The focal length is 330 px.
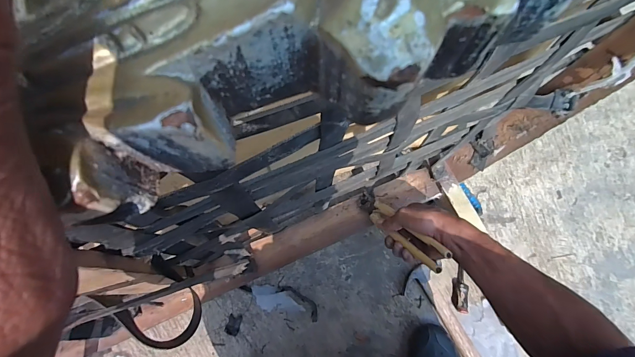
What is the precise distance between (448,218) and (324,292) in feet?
1.04

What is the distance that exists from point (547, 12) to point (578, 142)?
841mm

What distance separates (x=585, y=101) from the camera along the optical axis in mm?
460

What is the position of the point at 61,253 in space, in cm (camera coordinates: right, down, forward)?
(-3.7, 1.1, 4.8)

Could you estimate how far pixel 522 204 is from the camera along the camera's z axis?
0.70 meters

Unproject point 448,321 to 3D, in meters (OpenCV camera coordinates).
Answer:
(0.248, 0.271, 0.625)

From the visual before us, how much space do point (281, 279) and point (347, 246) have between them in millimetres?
152

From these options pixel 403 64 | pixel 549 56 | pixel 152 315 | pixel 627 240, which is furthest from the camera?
pixel 627 240

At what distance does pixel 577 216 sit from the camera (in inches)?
26.90

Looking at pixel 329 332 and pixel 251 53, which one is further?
pixel 329 332

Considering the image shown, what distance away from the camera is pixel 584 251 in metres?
0.66

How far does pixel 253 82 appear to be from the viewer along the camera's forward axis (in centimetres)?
7.3

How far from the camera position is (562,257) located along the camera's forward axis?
0.66 meters

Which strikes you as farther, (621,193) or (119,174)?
(621,193)

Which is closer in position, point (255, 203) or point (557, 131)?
point (255, 203)

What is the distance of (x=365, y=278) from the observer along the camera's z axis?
66.7 cm

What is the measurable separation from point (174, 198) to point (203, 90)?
9.92 inches

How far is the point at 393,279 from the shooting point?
666mm

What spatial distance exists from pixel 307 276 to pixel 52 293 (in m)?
0.65

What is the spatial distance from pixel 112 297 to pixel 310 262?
362 millimetres

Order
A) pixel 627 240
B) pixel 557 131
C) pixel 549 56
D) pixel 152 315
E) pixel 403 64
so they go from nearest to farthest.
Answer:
1. pixel 403 64
2. pixel 549 56
3. pixel 152 315
4. pixel 627 240
5. pixel 557 131

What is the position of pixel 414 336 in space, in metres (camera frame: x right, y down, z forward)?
(0.183, 0.297, 0.619)

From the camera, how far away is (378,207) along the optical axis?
0.59 m
